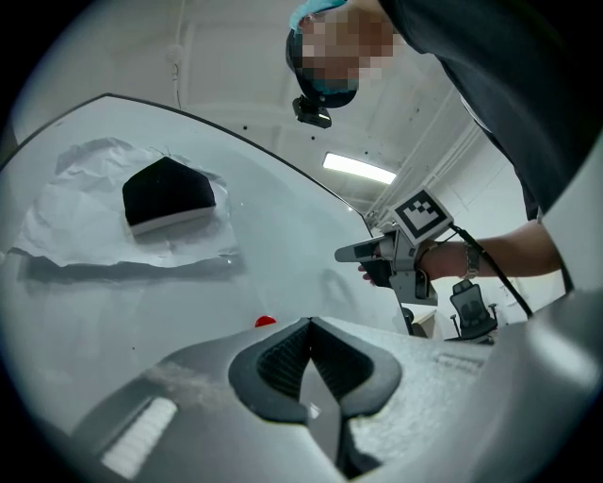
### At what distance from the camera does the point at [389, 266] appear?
about 21.8 cm

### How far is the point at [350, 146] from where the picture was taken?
about 219.5 cm

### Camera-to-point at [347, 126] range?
about 189.5 cm

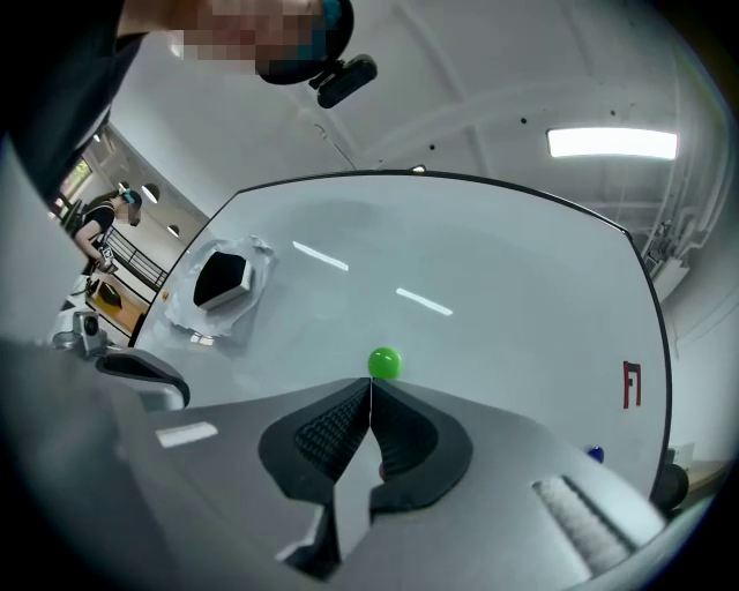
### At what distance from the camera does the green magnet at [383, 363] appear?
about 14.9 cm

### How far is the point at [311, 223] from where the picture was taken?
about 28.6 cm

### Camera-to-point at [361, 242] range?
about 23.6 cm

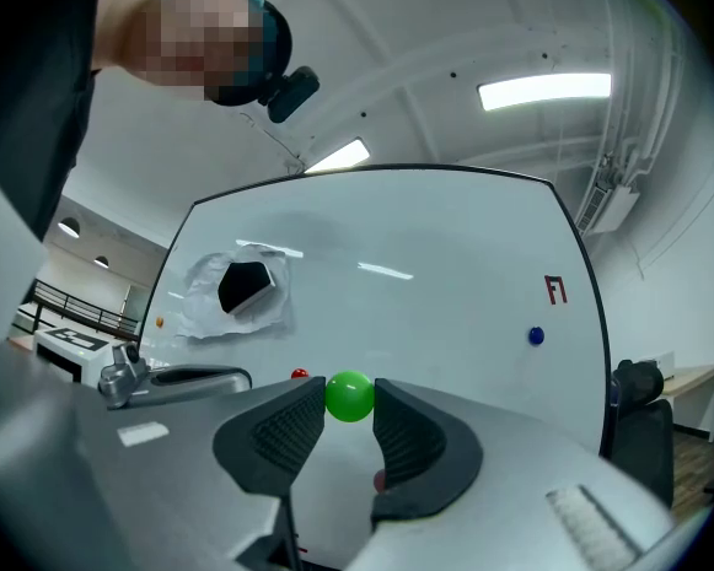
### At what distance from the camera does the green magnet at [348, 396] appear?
about 9.9 cm

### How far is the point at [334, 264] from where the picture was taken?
about 33.6 cm

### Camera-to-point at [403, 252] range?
about 32.6 cm

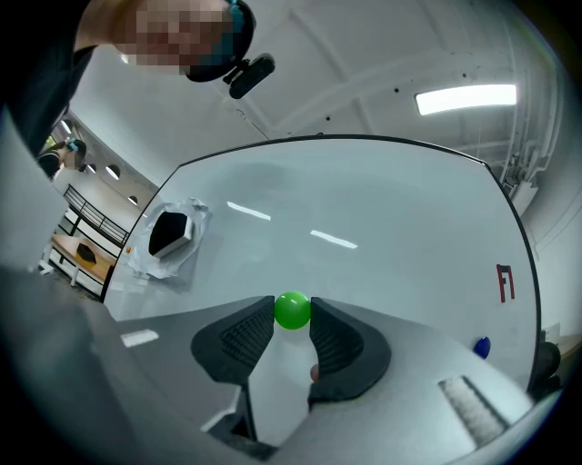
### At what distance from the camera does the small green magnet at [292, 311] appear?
about 10.2 cm

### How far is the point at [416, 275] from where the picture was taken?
about 11.8 cm

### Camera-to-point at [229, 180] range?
about 30.3 cm

